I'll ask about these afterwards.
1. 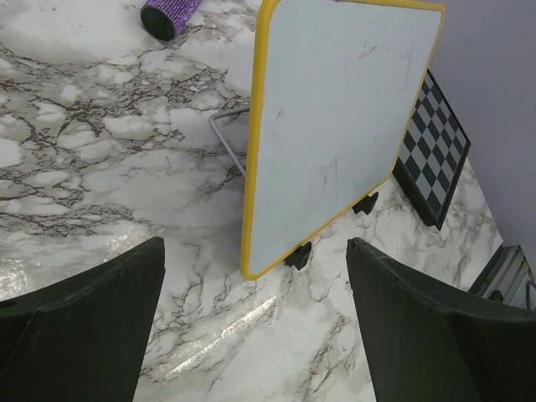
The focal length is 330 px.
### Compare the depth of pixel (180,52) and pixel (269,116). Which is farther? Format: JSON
{"result": "pixel (180,52)"}

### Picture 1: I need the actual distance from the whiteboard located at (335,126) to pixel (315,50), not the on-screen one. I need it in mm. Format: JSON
{"result_mm": 77}

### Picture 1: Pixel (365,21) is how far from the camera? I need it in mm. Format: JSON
{"result_mm": 236}

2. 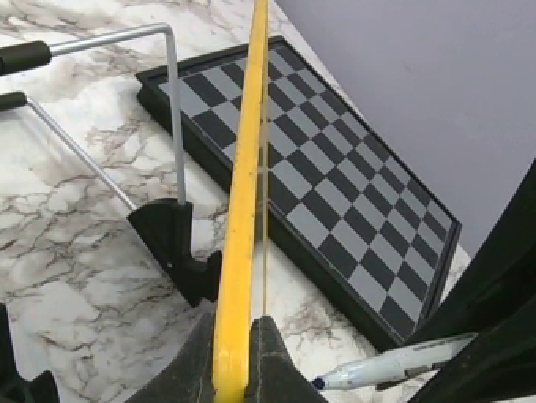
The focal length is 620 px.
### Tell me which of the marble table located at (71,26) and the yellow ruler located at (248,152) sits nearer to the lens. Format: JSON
{"result": "yellow ruler"}

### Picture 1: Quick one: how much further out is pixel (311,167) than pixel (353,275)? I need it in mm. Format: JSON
{"result_mm": 126}

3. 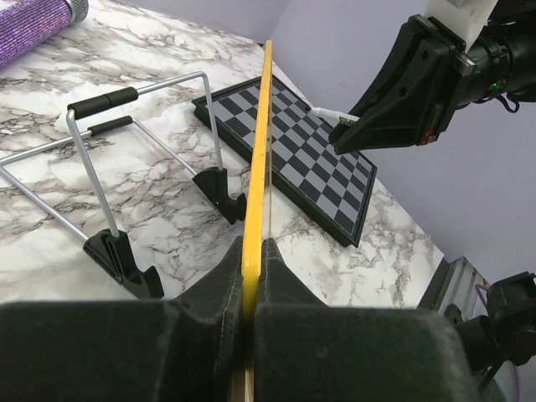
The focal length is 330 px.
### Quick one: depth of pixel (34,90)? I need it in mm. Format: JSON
{"result_mm": 339}

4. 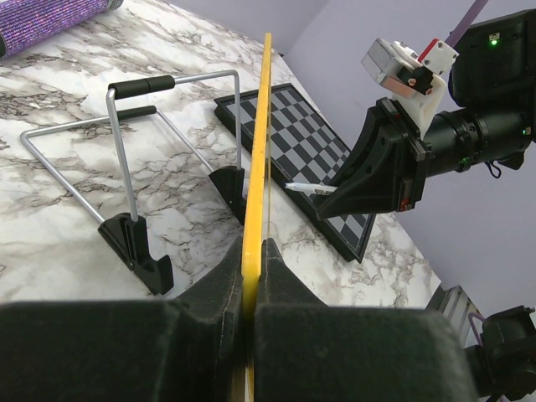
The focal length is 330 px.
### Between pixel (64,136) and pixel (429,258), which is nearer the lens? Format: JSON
{"result": "pixel (64,136)"}

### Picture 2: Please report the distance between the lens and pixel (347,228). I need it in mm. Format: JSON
{"result_mm": 545}

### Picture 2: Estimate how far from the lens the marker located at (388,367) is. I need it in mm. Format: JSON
{"result_mm": 192}

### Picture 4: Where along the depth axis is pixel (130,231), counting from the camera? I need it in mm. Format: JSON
{"result_mm": 244}

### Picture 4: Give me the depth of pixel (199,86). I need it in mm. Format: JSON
{"result_mm": 502}

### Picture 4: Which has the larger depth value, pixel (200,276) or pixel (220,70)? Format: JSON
{"result": "pixel (220,70)"}

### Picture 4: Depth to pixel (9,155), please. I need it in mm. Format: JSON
{"result_mm": 252}

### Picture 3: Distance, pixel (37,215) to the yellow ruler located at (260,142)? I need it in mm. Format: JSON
{"result_mm": 217}

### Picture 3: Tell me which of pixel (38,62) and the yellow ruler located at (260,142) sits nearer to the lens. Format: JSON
{"result": "yellow ruler located at (260,142)"}

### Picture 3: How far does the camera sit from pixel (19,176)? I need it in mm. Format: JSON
{"result_mm": 274}

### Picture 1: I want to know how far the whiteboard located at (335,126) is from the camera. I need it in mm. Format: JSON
{"result_mm": 270}

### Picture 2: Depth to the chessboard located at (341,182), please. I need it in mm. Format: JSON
{"result_mm": 596}

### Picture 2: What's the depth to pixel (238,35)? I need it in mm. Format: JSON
{"result_mm": 731}

